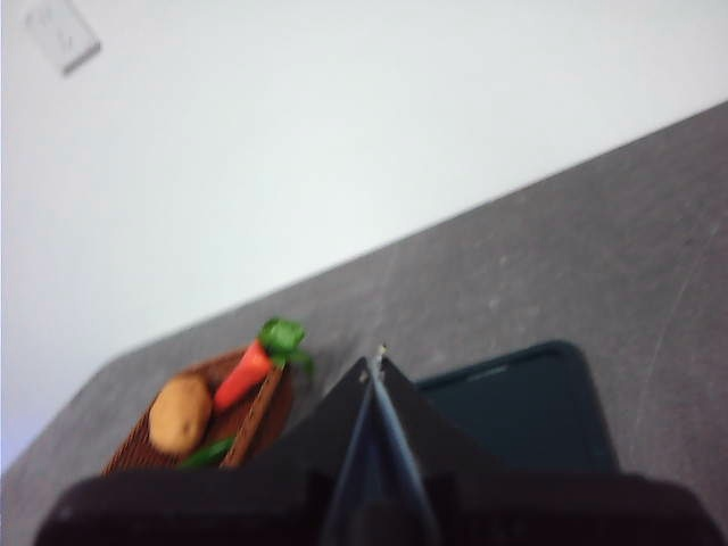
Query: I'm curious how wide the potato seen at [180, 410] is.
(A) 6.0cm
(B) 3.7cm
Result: A
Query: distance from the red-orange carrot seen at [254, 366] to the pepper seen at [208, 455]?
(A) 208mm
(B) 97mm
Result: B
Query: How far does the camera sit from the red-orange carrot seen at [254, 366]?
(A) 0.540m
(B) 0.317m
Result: A
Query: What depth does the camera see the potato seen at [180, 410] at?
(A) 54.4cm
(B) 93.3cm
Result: A
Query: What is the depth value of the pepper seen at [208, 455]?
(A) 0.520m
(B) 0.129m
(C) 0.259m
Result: A
